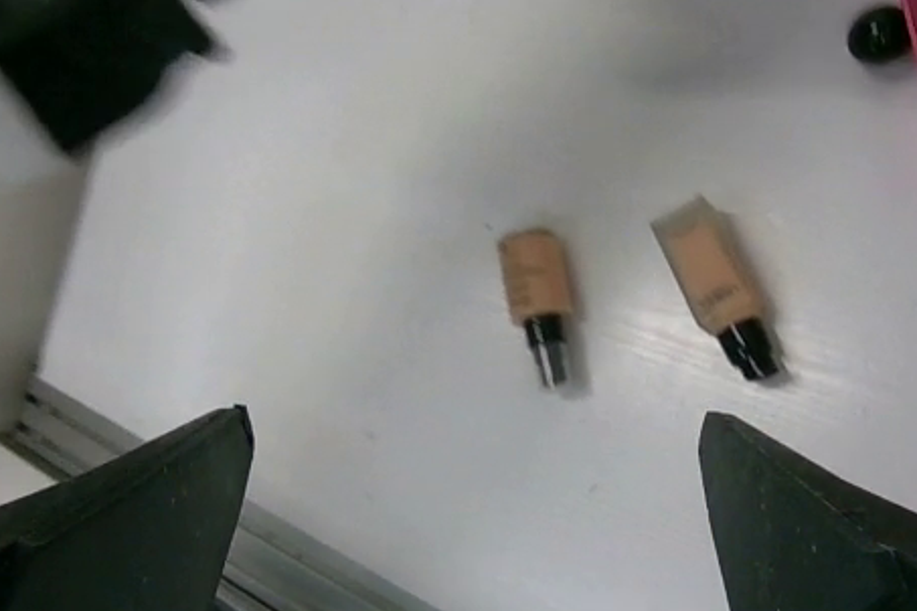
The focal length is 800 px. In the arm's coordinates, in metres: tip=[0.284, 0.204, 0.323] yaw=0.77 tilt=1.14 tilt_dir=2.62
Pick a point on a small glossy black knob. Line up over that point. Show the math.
Small glossy black knob: at (877, 35)
Where the gripper would land: (793, 465)
Error right in the picture: about 0.058 m
Error up in the picture: about 0.202 m
Picture right, in the arm's axes = (cos(yaw), sin(yaw)) = (cos(0.77), sin(0.77)) = (0.718, 0.696)
Picture up, in the arm's axes = (-sin(yaw), cos(yaw)) = (-0.696, 0.718)
Move = error right * picture right + error up * picture up = 0.058 * (0.718, 0.696) + 0.202 * (-0.696, 0.718) = (-0.099, 0.185) m
Goal = tip + move = (0.284, 0.204) + (-0.099, 0.185) = (0.185, 0.389) m
Length of the move = sqrt((-0.099)^2 + 0.185^2) = 0.210 m
Lined up before the move (within 0.02 m)? 0.210 >= 0.02, so no
